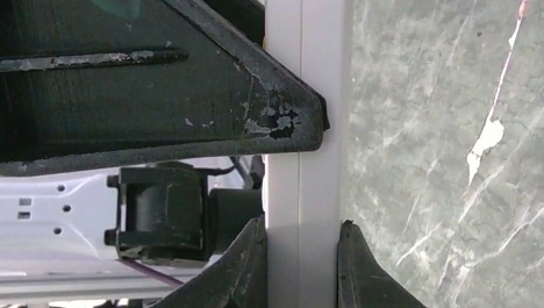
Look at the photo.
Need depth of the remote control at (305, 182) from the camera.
~12.3 cm.
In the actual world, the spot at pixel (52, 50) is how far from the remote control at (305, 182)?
~6.5 cm.
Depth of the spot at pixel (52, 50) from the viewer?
~12.0 cm.
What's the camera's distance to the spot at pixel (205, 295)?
~9.0 cm.
